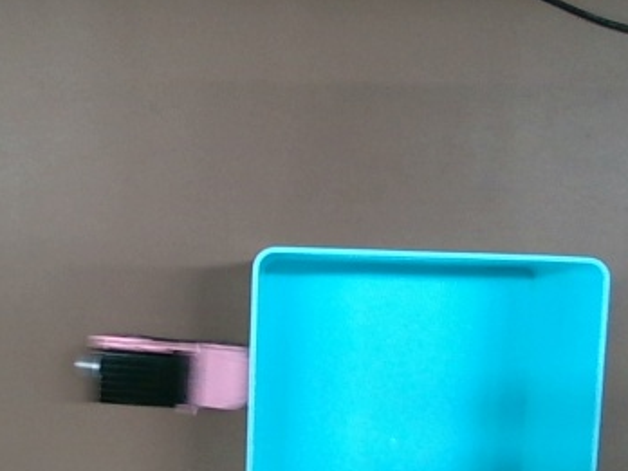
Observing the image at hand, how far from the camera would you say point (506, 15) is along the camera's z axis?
0.596m

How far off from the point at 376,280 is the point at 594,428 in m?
0.192

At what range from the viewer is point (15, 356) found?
0.554 meters

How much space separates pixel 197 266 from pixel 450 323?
213mm

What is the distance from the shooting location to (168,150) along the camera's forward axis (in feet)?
1.866

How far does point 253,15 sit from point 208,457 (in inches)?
14.40

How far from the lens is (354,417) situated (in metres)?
0.579

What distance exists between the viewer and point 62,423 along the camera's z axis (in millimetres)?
556

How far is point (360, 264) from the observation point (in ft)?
1.900

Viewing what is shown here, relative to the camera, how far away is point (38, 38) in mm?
560

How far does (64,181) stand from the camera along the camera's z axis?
56.0 centimetres

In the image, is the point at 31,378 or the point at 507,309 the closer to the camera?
the point at 31,378

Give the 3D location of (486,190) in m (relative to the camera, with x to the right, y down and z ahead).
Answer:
(0.138, -0.036, 0.592)

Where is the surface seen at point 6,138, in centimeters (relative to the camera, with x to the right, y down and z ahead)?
(-25.3, -8.1, 55.6)

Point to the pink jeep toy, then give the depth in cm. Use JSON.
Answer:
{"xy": [170, 378], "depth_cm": 52.2}

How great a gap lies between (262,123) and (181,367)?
0.207 metres
